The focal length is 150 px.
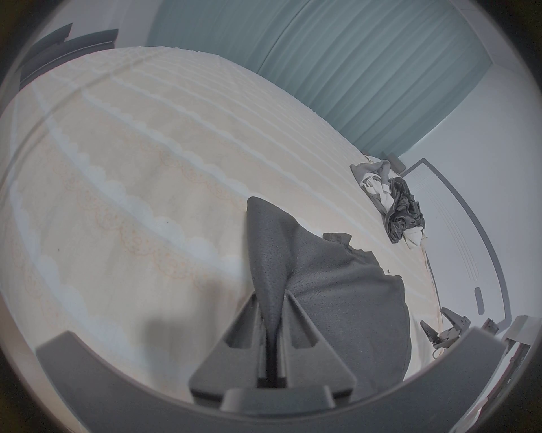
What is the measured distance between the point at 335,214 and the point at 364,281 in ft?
0.366

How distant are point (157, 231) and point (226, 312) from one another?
0.238ft

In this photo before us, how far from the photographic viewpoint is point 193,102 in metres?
0.191

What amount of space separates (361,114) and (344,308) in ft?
5.503

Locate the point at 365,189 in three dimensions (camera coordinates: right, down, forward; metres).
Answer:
(0.313, -0.088, 0.426)

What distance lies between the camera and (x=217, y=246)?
0.106 metres

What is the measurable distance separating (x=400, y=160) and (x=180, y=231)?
203.0cm

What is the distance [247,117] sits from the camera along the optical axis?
252 millimetres

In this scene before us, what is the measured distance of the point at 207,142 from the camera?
15.9cm

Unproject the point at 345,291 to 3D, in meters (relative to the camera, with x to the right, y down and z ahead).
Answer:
(0.080, 0.080, 0.135)

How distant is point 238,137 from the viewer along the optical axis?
198 mm

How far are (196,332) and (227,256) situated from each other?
0.056 m

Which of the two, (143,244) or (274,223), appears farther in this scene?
(274,223)

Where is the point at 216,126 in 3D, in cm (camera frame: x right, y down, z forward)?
(-7.7, -13.0, 18.6)

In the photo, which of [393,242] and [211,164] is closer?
[211,164]

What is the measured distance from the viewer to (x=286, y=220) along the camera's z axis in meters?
0.129

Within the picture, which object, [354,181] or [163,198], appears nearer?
[163,198]

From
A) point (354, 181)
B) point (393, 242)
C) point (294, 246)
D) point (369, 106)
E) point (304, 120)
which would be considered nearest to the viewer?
point (294, 246)

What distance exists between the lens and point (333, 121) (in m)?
1.231

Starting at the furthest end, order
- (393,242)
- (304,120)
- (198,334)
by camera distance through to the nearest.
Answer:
1. (304,120)
2. (393,242)
3. (198,334)

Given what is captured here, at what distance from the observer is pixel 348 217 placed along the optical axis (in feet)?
0.827

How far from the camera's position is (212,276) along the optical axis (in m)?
0.093

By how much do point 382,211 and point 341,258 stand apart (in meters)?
0.394
